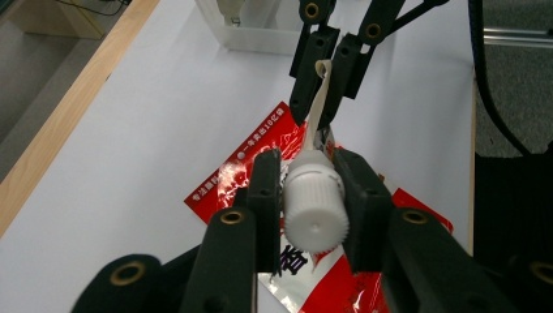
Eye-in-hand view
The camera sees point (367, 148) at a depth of 309 mm.
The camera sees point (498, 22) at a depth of 1083 mm.
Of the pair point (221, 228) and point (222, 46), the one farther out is point (222, 46).
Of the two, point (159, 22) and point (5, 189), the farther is point (159, 22).
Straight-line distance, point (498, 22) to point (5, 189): 1523 mm.
